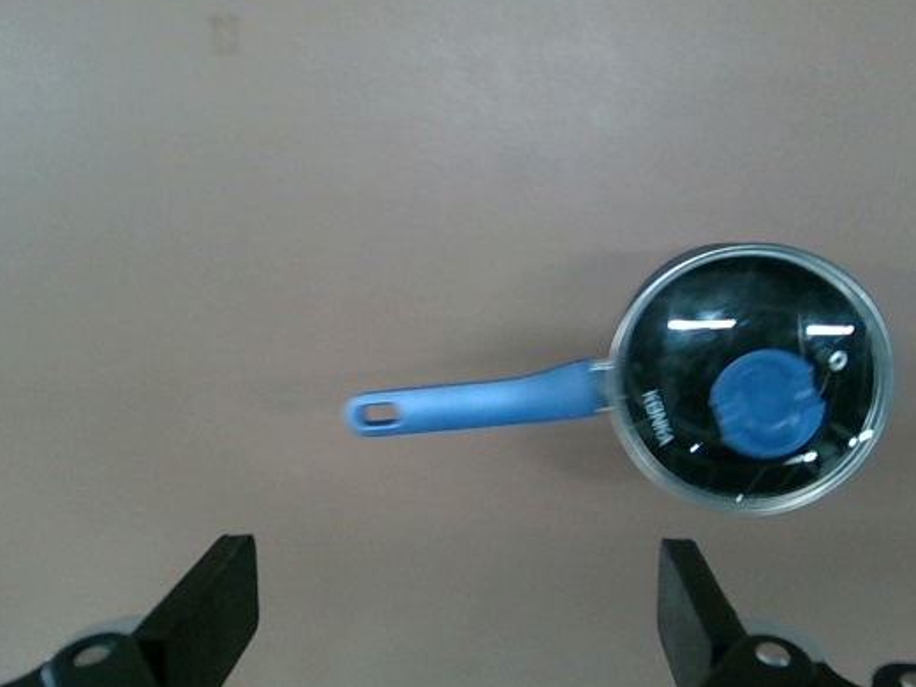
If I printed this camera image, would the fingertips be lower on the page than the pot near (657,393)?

Yes.

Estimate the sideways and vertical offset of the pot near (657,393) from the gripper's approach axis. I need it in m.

Move 0.106 m right and 0.024 m down.

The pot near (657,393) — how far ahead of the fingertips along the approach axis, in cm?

About 26.2 cm, forward only.

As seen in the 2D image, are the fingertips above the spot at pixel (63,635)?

Yes.

